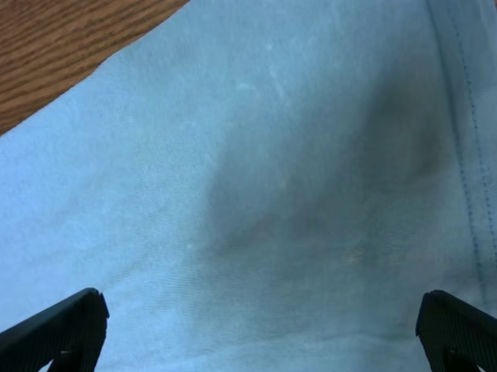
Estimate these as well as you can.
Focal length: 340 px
* **offset from gripper axis to the grey garment at (x=278, y=179):** right 0.7 centimetres; up 1.3 centimetres
* **end effector to the grey garment at (x=278, y=179) axial:** 6.2 centimetres
